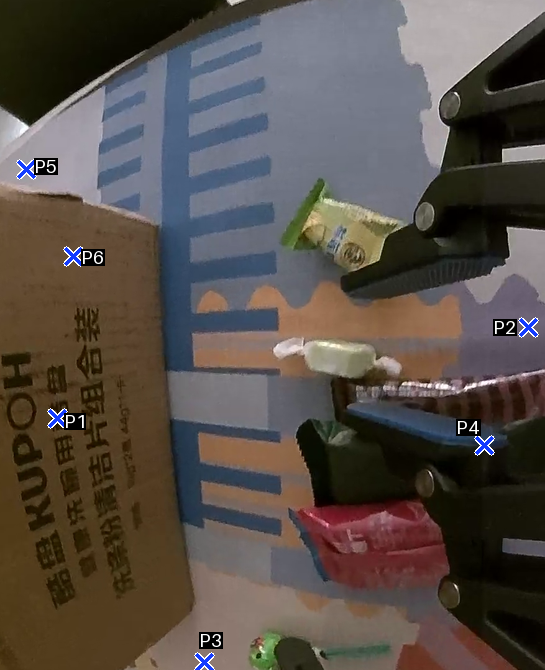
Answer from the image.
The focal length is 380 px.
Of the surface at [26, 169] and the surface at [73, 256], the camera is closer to the surface at [73, 256].
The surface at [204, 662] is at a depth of 198mm.
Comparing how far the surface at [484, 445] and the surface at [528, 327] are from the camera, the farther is the surface at [528, 327].
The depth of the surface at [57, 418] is 122mm.
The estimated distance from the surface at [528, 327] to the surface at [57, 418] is 178mm.
